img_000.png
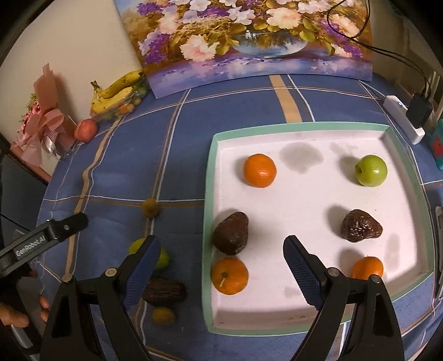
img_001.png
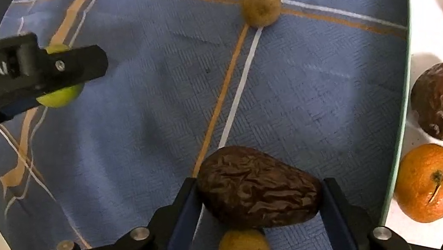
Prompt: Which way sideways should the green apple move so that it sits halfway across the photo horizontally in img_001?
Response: Right.

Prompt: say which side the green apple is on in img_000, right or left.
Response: Right.

